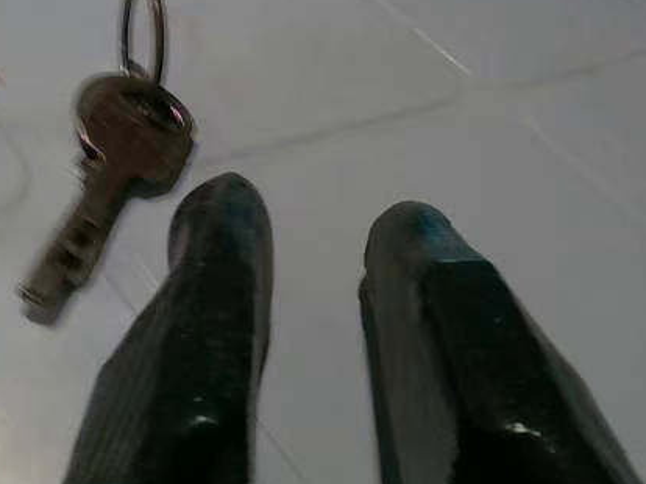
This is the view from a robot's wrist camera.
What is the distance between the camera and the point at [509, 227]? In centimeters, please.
13.4 centimeters

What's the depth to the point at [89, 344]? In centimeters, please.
8.9 centimeters

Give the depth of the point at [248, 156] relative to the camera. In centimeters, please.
12.1 centimeters

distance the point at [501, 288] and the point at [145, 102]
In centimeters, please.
7.1 centimeters

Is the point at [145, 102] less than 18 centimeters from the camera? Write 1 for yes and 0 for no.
1

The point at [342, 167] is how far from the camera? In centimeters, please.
12.8 centimeters

